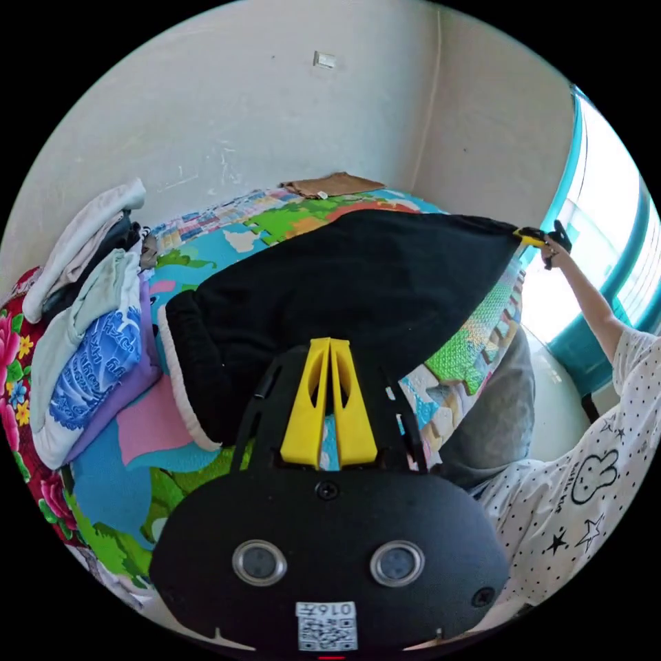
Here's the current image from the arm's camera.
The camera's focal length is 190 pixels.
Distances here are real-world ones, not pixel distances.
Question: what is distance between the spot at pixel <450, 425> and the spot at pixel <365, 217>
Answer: about 46.5cm

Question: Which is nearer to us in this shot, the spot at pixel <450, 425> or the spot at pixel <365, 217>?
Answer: the spot at pixel <450, 425>

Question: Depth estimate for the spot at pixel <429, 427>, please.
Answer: about 20.9cm

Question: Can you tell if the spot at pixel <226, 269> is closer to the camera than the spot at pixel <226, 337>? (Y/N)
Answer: N

